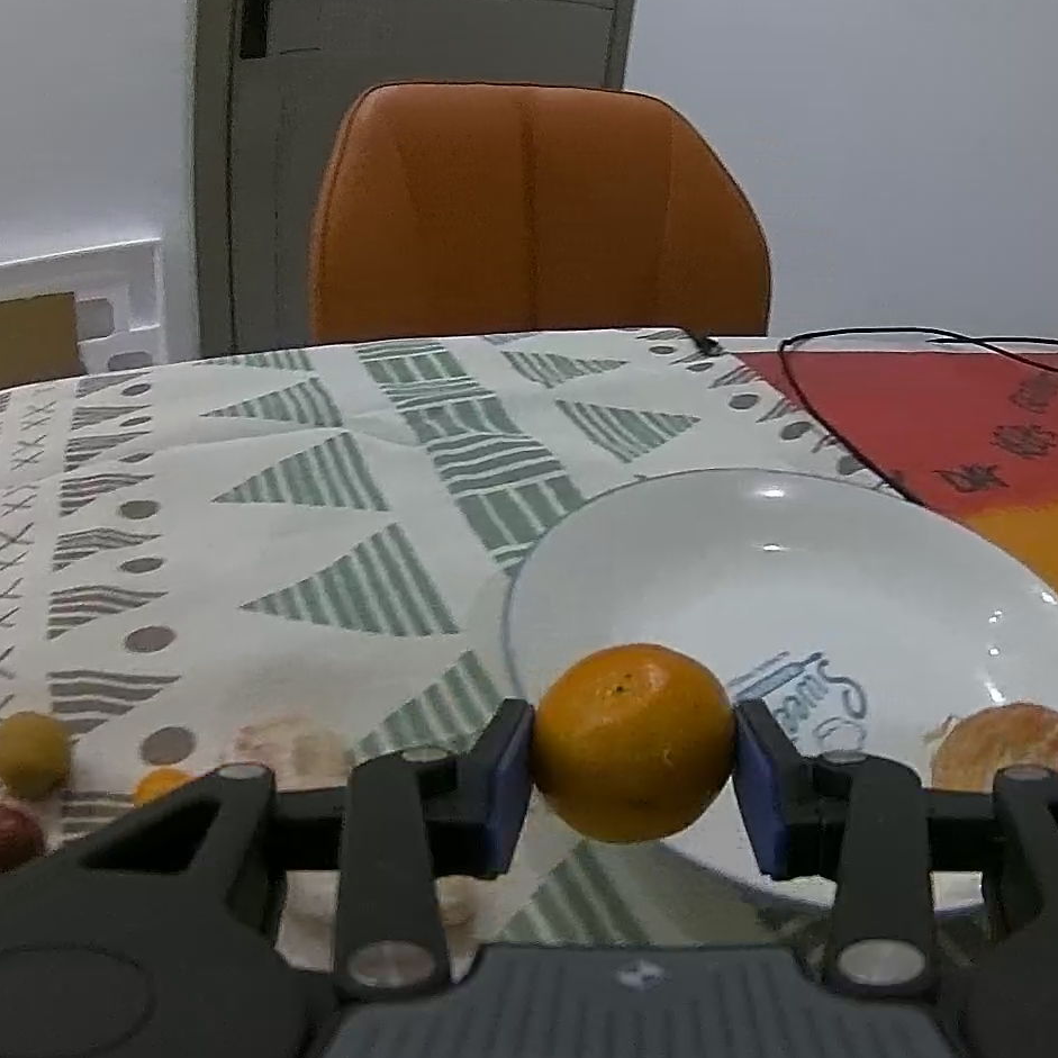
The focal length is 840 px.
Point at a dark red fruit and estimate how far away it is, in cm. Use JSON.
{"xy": [6, 838], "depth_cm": 16.3}
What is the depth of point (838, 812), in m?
0.101
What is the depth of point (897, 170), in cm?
102.5
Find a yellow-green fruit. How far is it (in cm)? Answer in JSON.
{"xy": [30, 745], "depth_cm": 19.1}
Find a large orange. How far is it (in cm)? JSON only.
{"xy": [636, 725], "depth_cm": 13.3}
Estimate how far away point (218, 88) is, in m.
1.277
